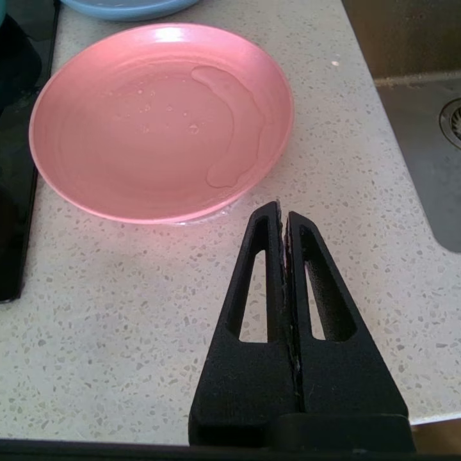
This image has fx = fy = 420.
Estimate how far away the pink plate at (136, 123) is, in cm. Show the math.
True size ≈ 20.1 cm
Edges: (31, 123), (292, 123)
Size in the image = 292 - 31 = 261 px
Depth = focal length × true size / size in the image = 420 × 20.1 / 261 = 32.3 cm
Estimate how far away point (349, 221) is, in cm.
30.2
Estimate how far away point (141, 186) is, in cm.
32.1
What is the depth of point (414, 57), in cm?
64.5
